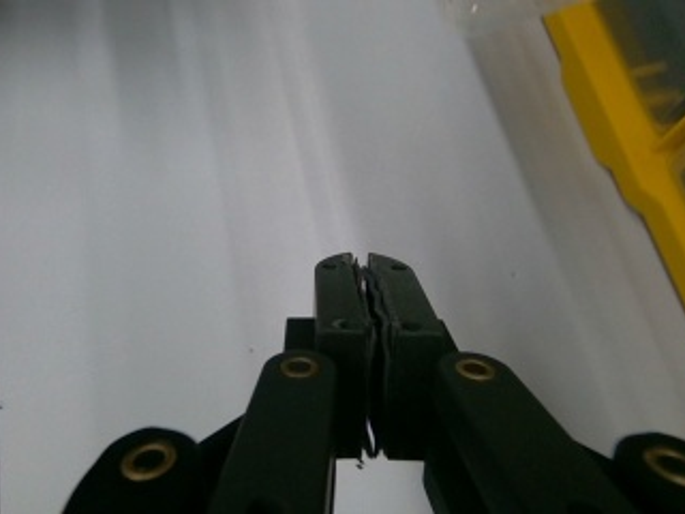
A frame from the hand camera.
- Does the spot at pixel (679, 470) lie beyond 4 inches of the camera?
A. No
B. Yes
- A
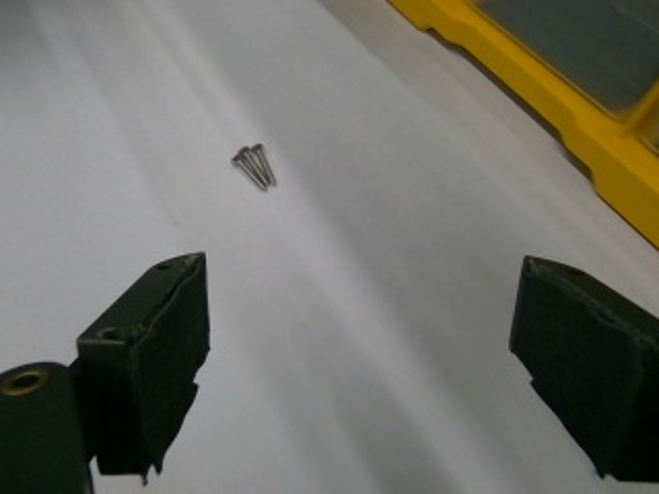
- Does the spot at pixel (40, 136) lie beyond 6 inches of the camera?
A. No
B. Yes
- B
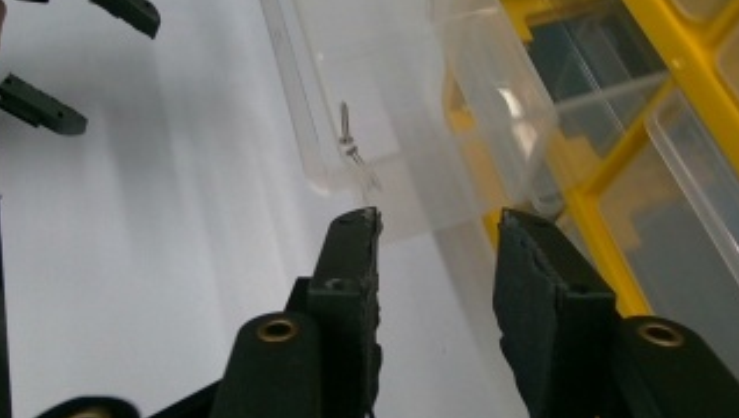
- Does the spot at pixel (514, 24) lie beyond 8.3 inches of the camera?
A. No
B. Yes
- B
